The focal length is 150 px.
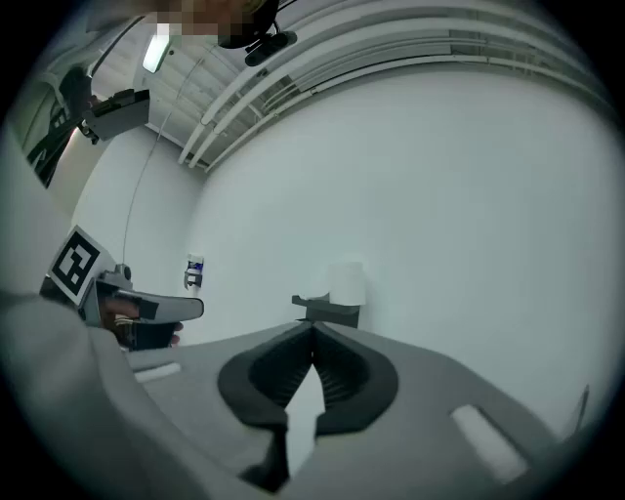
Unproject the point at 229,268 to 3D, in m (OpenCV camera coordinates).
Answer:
(-0.491, 0.111, 0.779)

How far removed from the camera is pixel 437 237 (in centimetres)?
33.0

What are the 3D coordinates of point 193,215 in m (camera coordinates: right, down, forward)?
(-1.663, -0.464, 1.686)

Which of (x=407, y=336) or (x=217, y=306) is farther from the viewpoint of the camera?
(x=217, y=306)

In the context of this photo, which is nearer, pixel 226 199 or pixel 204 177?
pixel 226 199

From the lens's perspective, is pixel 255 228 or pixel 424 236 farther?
pixel 255 228

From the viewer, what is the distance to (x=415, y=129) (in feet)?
1.416

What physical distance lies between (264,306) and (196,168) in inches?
107.26

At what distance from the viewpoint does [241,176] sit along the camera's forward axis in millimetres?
1104

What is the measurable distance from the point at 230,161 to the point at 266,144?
2.390 feet

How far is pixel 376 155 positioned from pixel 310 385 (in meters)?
0.849

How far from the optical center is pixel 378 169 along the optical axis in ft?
1.563

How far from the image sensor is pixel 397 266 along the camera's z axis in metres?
0.367

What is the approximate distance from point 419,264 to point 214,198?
5.745 ft

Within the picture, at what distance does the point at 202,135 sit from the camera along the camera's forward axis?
4.822ft

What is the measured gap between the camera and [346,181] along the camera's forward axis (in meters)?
0.534

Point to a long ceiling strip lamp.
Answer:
[154, 51]

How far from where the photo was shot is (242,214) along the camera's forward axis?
87.0cm
